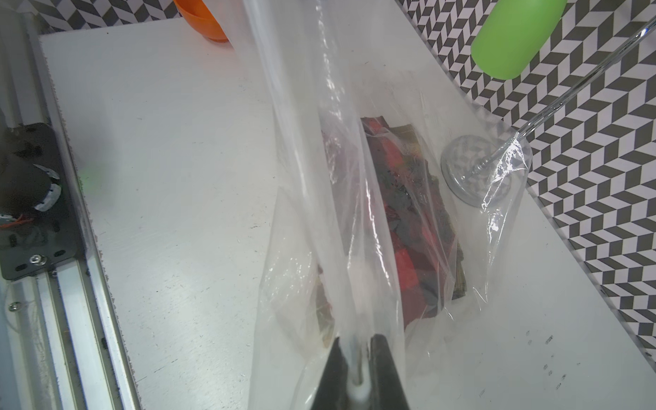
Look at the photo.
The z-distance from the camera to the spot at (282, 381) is 0.31m.
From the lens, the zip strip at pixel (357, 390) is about 0.07m away.
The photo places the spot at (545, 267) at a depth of 0.44m.
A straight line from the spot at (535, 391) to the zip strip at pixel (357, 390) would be 0.48m long.
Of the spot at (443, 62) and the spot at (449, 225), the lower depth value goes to the spot at (449, 225).
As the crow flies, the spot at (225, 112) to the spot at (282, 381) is 0.41m.
